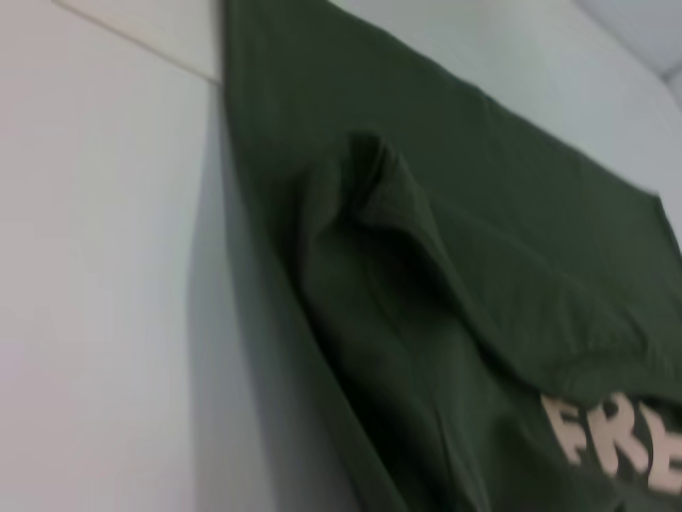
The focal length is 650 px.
pixel (480,64) distance from lens	57.0 cm.
measured distance pixel (257,381) to pixel (630,475)	23.4 cm.
direct distance pixel (521,197)–pixel (680,446)	18.9 cm.
which nearer pixel (557,262) vs pixel (658,309)	Pixel (557,262).
pixel (630,475) or pixel (521,197) farther away	Pixel (521,197).
camera-to-pixel (680,446) distance	39.6 cm.
pixel (480,64)–pixel (658,309) distance	25.1 cm.
pixel (257,381) z distance from camera	24.2 cm.
